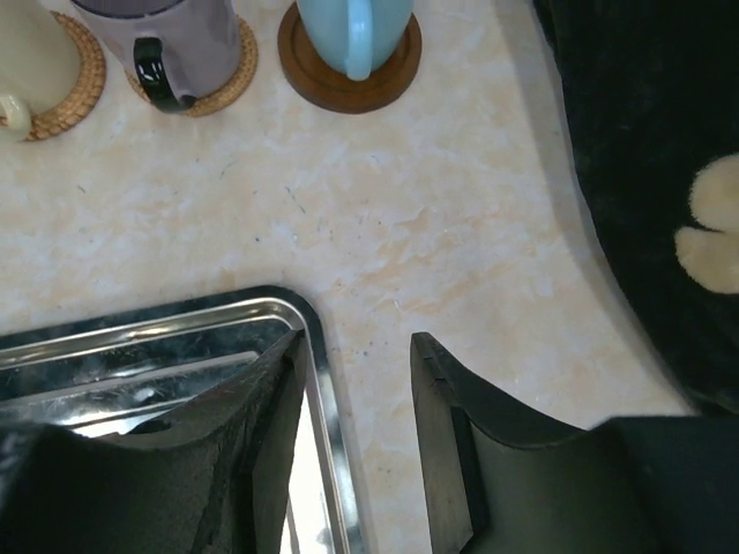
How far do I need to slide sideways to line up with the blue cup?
Left 0.3 centimeters.
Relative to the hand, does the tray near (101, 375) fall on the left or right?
Left.
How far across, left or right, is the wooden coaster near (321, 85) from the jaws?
Left 3.0 centimeters.
